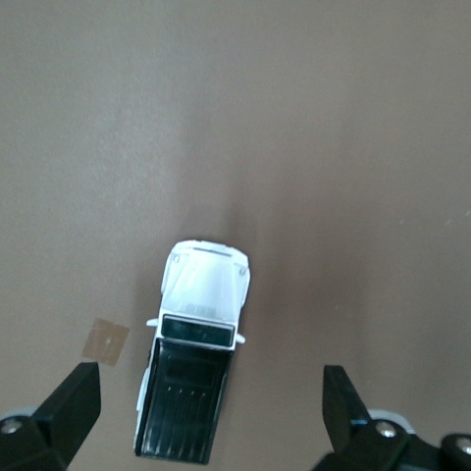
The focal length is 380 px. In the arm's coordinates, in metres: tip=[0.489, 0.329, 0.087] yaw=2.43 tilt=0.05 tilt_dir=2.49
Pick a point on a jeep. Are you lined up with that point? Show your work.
Jeep: at (195, 345)
Where the gripper would land: (215, 327)
Offset right in the picture ≈ -0.011 m
Offset up in the picture ≈ -0.008 m
Picture right, in the arm's axes = (cos(yaw), sin(yaw)) = (cos(2.43), sin(2.43)) = (-0.757, 0.653)
Picture up, in the arm's axes = (-sin(yaw), cos(yaw)) = (-0.653, -0.757)
Move = offset right × picture right + offset up × picture up = -0.011 × (-0.757, 0.653) + (-0.008) × (-0.653, -0.757) = (0.014, -0.001) m
Target = tip + move = (0.489, 0.329) + (0.014, -0.001) = (0.503, 0.328) m
Length of the move = √(0.014² + (-0.001)²) = 0.014 m
Lined up (within 0.02 m)? 0.014 < 0.02, so yes
